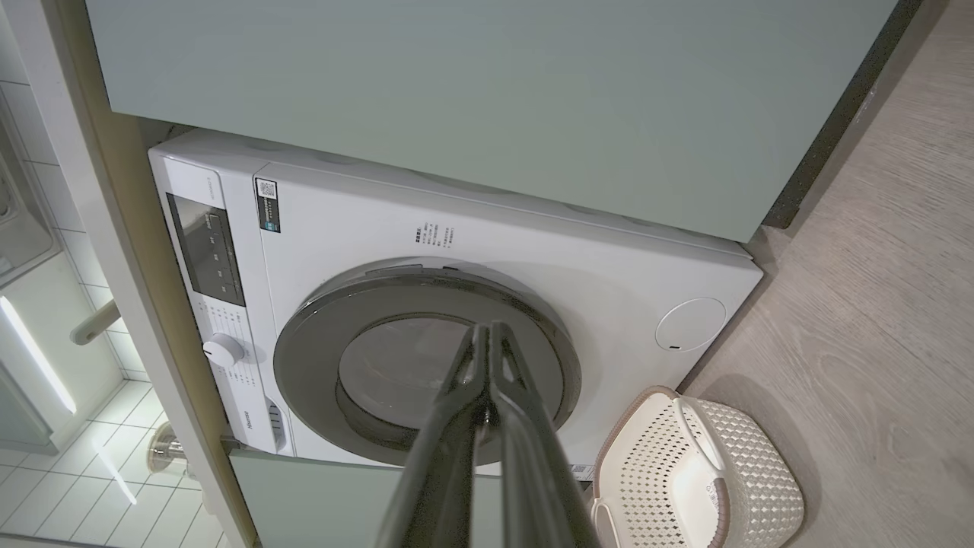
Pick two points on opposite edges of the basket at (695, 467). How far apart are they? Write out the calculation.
Real size ≈ 30.4 cm
Endpoints: (596, 467), (787, 467)
Size in pixels = 787 - 596 = 191 px
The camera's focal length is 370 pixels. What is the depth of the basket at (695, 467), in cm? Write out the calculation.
Distance from the camera = focal length * real size / size in pixels = 370 * 30.4 / 191 = 58.9 cm
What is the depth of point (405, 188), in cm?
45.4
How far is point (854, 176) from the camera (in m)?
0.455
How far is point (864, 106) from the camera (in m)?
0.446
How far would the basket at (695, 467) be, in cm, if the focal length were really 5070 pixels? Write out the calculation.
Distance from the camera = focal length * real size / size in pixels = 5070 * 30.4 / 191 = 807.0 cm
